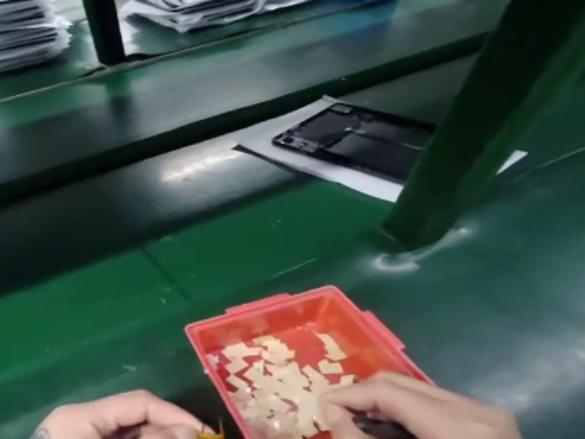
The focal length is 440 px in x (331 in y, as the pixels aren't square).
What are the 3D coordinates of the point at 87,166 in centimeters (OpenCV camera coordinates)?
(-26.7, -9.8, 55.1)

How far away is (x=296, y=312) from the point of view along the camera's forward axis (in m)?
0.393

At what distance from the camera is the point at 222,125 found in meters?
0.647

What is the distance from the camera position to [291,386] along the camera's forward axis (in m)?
0.337

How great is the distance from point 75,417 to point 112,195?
1.305 ft

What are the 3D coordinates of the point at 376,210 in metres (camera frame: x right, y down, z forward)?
(0.083, -0.011, 0.536)

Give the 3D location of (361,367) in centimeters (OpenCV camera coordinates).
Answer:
(5.1, 15.2, 36.3)

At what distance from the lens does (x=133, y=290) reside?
40.2cm

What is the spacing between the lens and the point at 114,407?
0.194m

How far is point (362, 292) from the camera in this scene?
0.435m

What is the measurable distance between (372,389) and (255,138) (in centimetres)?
49.2

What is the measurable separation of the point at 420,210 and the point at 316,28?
32.45 inches

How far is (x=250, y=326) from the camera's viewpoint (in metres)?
0.376

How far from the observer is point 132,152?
22.96 inches

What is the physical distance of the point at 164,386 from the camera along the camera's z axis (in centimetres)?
32.1
